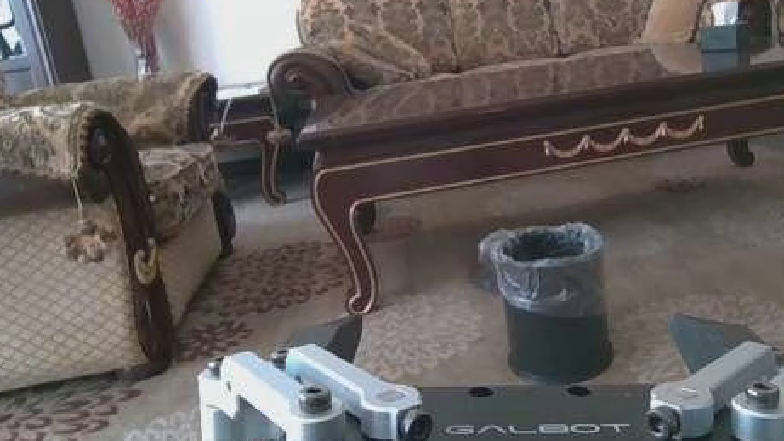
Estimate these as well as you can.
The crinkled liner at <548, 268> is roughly 0.21 m across.
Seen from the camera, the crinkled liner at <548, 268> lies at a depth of 1.30 m.
